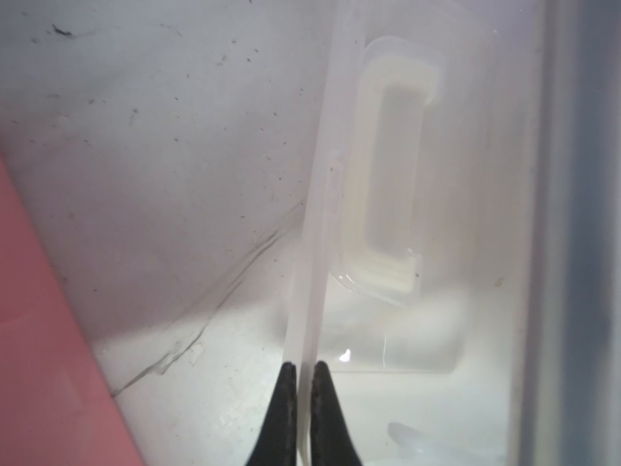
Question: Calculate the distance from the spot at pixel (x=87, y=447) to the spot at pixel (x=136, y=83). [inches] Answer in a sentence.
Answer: The Euclidean distance from the spot at pixel (x=87, y=447) to the spot at pixel (x=136, y=83) measures 6.8 in.

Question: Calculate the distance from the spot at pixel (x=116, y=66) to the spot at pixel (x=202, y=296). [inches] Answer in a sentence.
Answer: The Euclidean distance from the spot at pixel (x=116, y=66) to the spot at pixel (x=202, y=296) measures 4.8 in.

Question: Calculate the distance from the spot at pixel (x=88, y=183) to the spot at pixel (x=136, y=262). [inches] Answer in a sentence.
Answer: The Euclidean distance from the spot at pixel (x=88, y=183) to the spot at pixel (x=136, y=262) measures 1.7 in.

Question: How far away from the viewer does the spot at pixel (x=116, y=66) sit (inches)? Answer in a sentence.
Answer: The distance from the camera to the spot at pixel (x=116, y=66) is 5.3 in.

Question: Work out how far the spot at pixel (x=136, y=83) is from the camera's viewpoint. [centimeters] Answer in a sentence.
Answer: Measured from the camera, the spot at pixel (x=136, y=83) is 13.7 cm away.

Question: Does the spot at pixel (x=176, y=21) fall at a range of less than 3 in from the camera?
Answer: nope

